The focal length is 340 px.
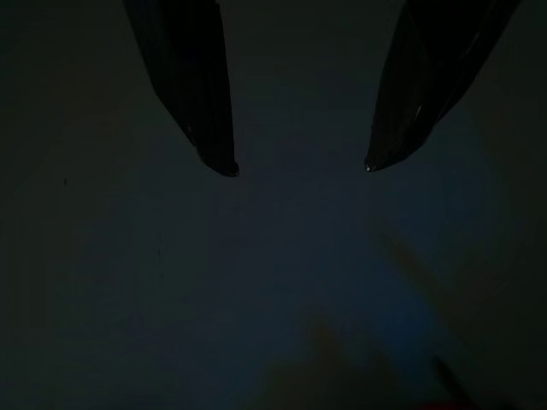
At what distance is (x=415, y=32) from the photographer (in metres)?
0.071

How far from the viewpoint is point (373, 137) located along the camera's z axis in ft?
0.343

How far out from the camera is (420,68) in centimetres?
7.4

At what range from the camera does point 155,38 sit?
0.218 ft

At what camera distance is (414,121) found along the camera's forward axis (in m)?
0.083
